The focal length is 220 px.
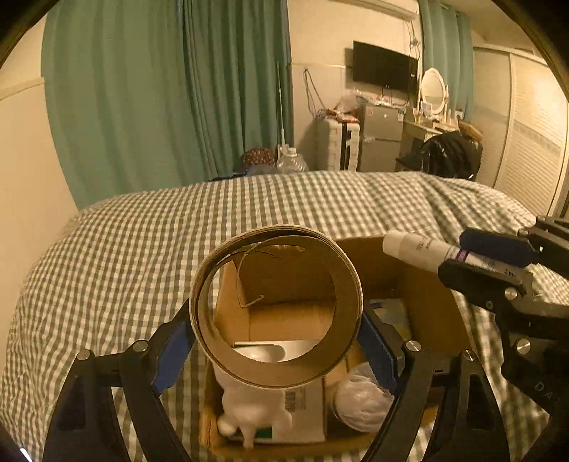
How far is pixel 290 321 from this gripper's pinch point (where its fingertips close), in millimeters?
155

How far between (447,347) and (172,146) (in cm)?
167.5

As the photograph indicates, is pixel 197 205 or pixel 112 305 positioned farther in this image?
pixel 197 205

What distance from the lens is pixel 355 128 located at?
1.486 m

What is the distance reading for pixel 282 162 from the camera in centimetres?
148.7

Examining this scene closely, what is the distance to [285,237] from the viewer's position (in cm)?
11.5

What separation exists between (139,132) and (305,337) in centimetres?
120.8

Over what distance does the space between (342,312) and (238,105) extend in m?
2.177

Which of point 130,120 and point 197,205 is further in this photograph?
point 130,120

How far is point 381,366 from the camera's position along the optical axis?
3.04 inches

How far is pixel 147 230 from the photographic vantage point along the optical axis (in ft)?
1.315

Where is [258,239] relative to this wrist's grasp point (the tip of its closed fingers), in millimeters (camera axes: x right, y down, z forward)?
(-9, -36, -20)

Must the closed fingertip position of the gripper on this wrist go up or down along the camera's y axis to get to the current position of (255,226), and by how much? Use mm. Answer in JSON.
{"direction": "up", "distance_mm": 65}

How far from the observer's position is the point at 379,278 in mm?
269

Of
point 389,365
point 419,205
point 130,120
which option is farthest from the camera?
point 130,120

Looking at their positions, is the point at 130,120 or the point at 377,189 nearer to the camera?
the point at 377,189

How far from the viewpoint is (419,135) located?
1.526 m

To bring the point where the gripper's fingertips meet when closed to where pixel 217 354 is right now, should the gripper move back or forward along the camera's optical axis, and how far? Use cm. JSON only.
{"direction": "back", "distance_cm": 2.6}

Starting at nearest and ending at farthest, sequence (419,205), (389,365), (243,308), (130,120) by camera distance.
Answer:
(389,365) < (243,308) < (419,205) < (130,120)

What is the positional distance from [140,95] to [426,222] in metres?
1.362

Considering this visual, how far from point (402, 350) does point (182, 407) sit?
241 mm

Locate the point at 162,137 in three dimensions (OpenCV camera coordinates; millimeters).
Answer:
(-719, -666, 1119)

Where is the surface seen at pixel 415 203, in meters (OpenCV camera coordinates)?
(0.304, -0.087, 0.406)

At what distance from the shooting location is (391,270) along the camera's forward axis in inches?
10.17

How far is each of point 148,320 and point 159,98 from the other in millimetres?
1378

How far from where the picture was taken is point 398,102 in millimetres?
1651

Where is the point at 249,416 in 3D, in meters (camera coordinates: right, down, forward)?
(-0.019, 0.118, 0.113)
